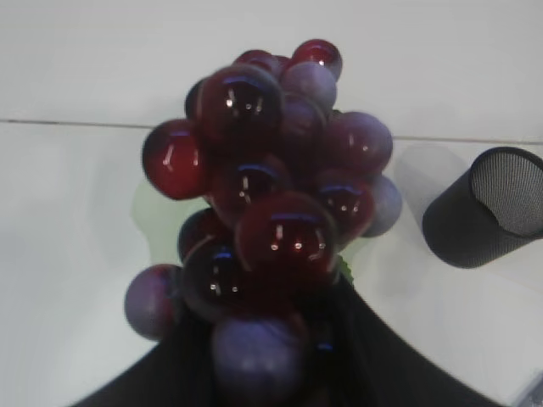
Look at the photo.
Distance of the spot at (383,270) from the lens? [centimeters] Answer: Roughly 42 centimeters from the viewpoint.
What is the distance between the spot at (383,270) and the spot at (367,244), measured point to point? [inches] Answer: About 1 inch, straight-line.
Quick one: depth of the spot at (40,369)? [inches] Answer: The camera is 14 inches from the spot at (40,369).
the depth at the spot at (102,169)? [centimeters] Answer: It's 44 centimeters away.
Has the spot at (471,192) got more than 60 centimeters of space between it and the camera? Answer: no
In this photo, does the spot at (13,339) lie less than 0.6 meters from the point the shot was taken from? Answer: yes
